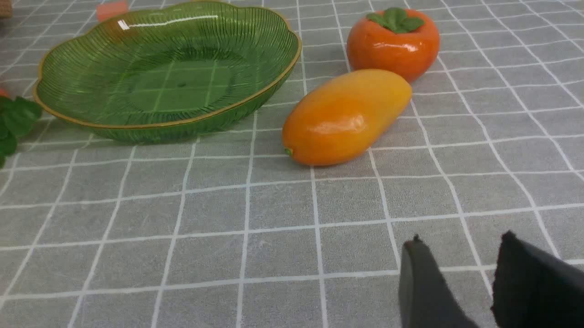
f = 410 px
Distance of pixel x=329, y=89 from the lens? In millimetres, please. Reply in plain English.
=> Along the camera's viewing axis, pixel x=329, y=89 is 313 millimetres out.
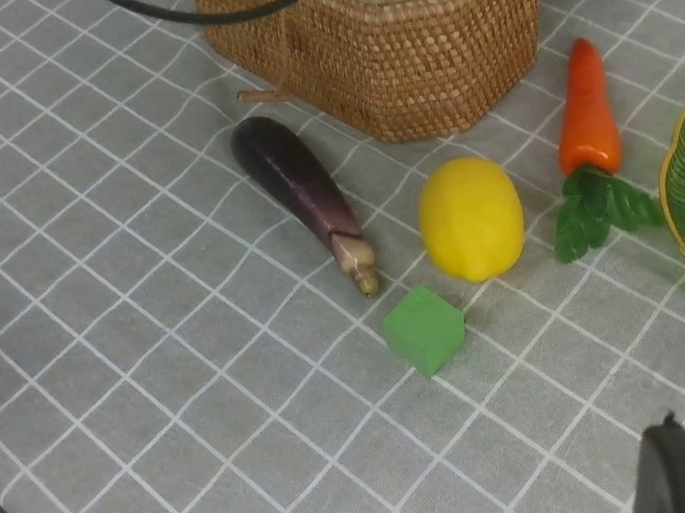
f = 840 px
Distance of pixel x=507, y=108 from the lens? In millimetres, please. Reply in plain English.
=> Along the camera's viewing axis, pixel x=507, y=108 is 628 millimetres out.
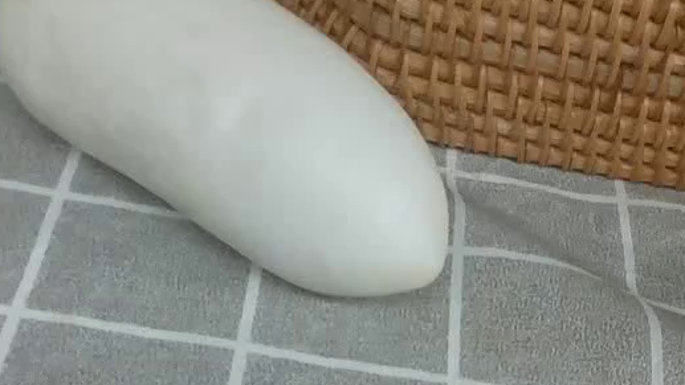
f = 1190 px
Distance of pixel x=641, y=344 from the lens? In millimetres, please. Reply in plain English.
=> Along the camera's viewing axis, pixel x=641, y=344 is 278 millimetres out.
